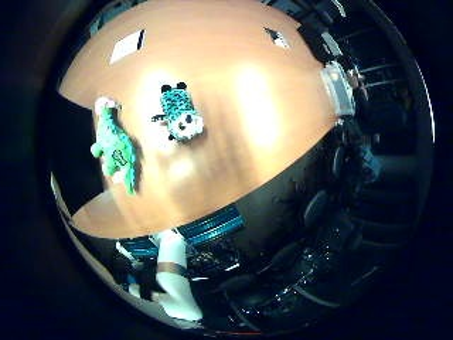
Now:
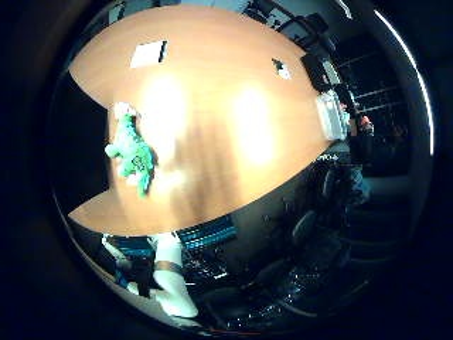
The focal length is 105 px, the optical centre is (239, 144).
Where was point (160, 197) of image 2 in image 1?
[152, 192]
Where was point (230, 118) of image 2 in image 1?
[221, 92]
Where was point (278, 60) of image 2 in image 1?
[272, 29]
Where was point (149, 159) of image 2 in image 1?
[129, 151]
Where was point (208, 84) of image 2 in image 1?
[193, 59]
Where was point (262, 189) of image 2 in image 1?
[269, 171]
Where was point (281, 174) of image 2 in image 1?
[289, 154]
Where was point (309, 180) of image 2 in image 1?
[318, 158]
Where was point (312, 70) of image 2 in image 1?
[311, 40]
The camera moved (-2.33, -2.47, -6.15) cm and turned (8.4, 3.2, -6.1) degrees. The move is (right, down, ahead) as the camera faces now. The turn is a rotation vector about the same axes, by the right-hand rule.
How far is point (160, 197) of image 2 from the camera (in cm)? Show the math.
Match in image 1: (152, 192)
Lens distortion: too large to triangulate
Depth by eye: about 26.0 cm
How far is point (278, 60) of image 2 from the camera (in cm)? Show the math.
Match in image 1: (272, 29)
Lens distortion: too large to triangulate
Depth by eye: about 61.6 cm
